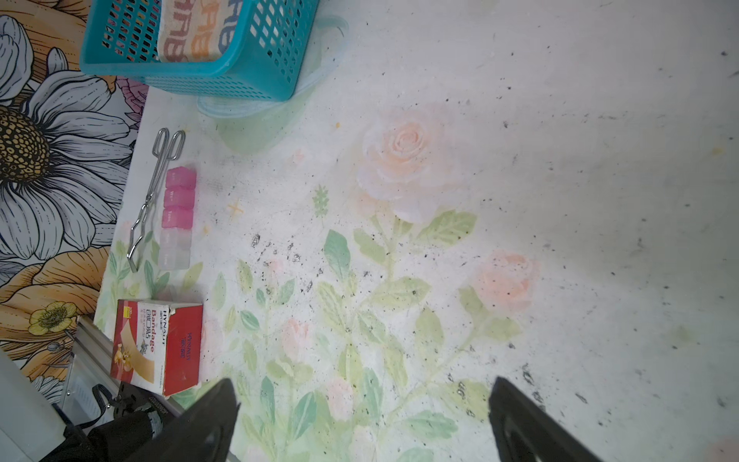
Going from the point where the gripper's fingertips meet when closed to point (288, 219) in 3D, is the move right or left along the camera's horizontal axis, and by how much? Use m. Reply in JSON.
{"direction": "left", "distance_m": 0.090}

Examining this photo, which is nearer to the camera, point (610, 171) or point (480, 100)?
point (610, 171)

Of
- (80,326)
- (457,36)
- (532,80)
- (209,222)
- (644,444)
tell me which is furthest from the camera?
(80,326)

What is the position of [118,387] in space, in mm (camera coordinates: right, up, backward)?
(-413, -225, -435)

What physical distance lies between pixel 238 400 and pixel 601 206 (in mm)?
412

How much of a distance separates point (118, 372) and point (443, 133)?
20.21 inches

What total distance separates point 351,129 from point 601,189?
22.8 centimetres

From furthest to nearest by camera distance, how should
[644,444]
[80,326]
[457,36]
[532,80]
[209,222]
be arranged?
[80,326], [209,222], [457,36], [532,80], [644,444]

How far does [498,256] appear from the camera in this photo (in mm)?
215

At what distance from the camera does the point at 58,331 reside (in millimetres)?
496

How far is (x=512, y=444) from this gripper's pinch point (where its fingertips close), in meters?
0.051

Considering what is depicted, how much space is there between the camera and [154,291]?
0.419m

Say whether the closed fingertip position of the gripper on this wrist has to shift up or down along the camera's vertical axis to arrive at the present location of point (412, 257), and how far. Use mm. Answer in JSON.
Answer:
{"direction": "up", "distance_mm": 38}

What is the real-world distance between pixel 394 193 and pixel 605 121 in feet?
0.554

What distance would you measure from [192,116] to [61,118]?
0.236m

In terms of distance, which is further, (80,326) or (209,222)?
(80,326)

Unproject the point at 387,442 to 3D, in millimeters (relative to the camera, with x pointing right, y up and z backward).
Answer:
(23, -172, -240)

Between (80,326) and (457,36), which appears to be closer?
(457,36)

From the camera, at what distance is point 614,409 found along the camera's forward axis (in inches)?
6.98

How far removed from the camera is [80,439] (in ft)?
0.891

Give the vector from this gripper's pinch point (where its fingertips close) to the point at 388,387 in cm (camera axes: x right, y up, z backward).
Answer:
(2.5, -7.6, -15.0)

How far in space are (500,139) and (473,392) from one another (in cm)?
20.1

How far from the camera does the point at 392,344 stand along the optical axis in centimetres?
24.7

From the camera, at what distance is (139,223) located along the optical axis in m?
0.447

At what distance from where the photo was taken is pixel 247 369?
320 millimetres

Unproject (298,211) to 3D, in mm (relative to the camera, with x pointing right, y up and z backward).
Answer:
(-78, 36, -309)

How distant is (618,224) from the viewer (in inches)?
7.30
